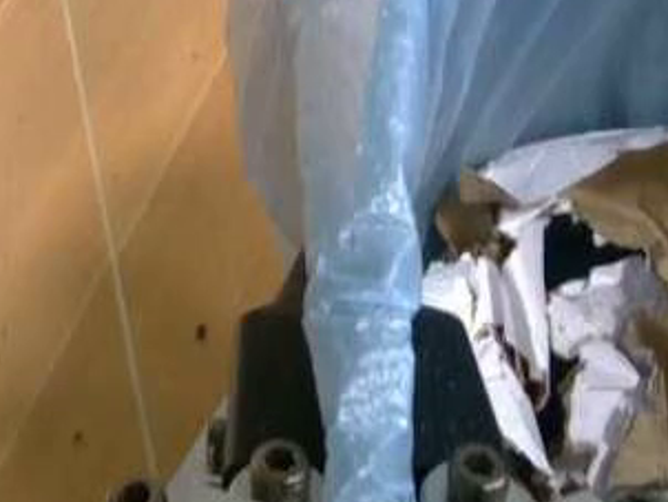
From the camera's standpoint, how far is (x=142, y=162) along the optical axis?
45.2cm

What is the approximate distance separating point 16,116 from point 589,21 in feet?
1.224

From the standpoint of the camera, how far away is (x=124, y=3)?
1.613 feet

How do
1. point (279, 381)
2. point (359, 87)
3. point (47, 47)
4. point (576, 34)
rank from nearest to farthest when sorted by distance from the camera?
point (359, 87), point (279, 381), point (576, 34), point (47, 47)

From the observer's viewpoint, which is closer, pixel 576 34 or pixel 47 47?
pixel 576 34

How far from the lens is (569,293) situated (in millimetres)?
208

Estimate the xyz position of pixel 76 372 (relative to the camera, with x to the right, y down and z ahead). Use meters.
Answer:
(-0.149, 0.053, 0.398)

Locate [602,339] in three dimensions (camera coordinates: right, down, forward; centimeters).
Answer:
(7.6, 1.9, 20.9)

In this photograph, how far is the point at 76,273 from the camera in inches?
16.50

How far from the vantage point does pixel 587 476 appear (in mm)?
202

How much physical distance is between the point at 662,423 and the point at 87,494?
291 millimetres

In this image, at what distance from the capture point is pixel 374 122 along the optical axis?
0.095 metres

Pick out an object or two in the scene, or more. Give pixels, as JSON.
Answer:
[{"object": "light blue liner", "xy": [372, 308]}]

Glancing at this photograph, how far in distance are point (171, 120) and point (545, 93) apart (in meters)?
0.314

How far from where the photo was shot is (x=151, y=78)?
47.5 cm

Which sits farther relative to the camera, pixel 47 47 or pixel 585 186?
pixel 47 47

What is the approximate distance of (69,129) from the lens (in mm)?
451

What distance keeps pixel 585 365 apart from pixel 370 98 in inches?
5.29
